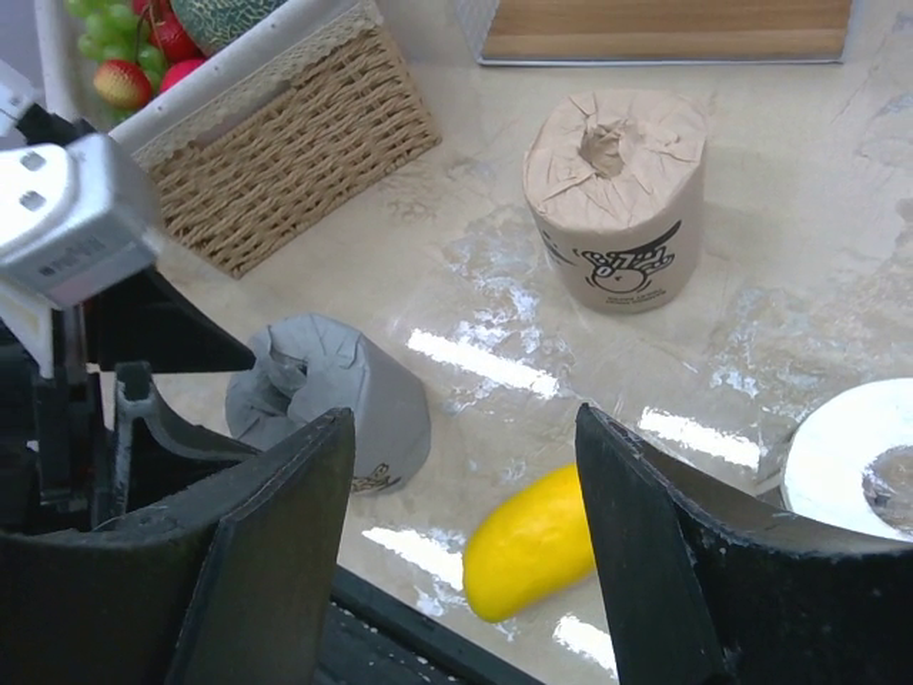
Sweeping your gaze up the frame from its lower edge, which would you notice first, the tan paper towel roll or the yellow mango? Answer: The yellow mango.
Which way should I slide the crop box to centre the tan paper towel roll, right or left? Answer: Right.
Reading the photo right to left like a line of Arabic text, do you come to the tan paper towel roll before or after the photo's centre? Answer: Before.
